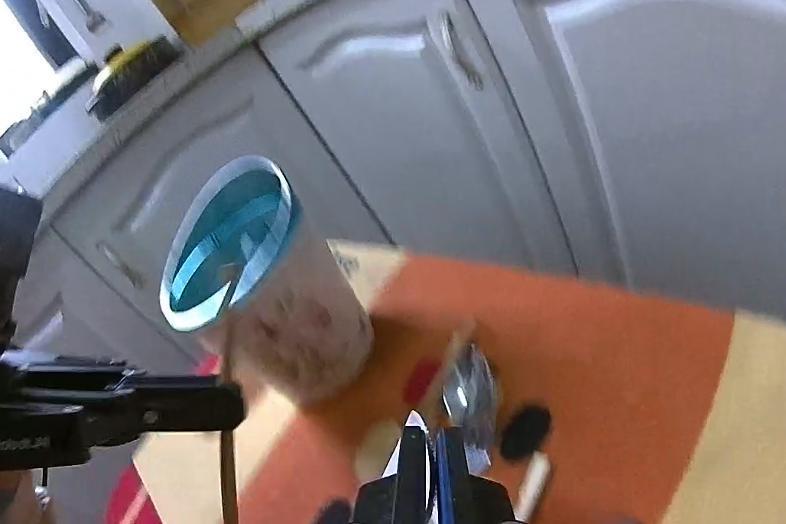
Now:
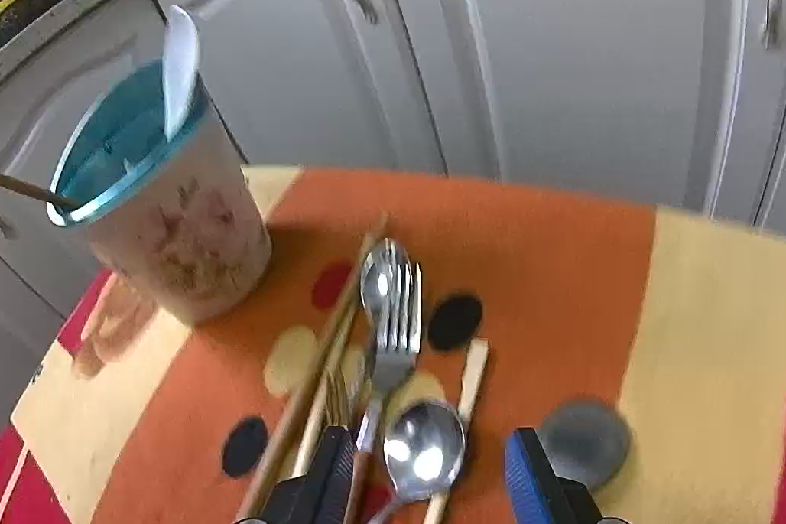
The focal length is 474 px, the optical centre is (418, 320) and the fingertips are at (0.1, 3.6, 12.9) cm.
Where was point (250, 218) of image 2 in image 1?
[349, 316]
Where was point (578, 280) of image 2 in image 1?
[645, 395]
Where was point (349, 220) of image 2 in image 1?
[440, 318]
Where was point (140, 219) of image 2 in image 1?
[242, 324]
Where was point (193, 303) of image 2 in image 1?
[297, 388]
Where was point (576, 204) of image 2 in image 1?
[657, 309]
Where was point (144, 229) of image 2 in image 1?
[246, 331]
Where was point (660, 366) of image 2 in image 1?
[711, 490]
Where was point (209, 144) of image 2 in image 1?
[303, 255]
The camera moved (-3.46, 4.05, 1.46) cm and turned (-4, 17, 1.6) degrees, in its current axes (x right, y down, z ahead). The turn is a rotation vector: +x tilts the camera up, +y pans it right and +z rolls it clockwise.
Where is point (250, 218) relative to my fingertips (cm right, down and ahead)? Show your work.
In image 1: (349, 316)
Lens distortion: too large to triangulate
Depth ≈ 27.5 cm
Right of the camera ≈ -10.4 cm
Down from the camera ≈ -6.3 cm
Offset = (right, down, depth) - fingertips = (-10.4, -6.3, 27.5) - (0.1, 3.6, 12.9) = (-10.5, -9.9, 14.6) cm
Between the fingers? no
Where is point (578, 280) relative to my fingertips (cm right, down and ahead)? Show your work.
In image 1: (645, 395)
Lens distortion: too large to triangulate
Depth ≈ 23.2 cm
Right of the camera ≈ 8.2 cm
Down from the camera ≈ -2.1 cm
Offset = (right, down, depth) - fingertips = (8.2, -2.1, 23.2) - (0.1, 3.6, 12.9) = (8.1, -5.7, 10.3) cm
Between the fingers? no
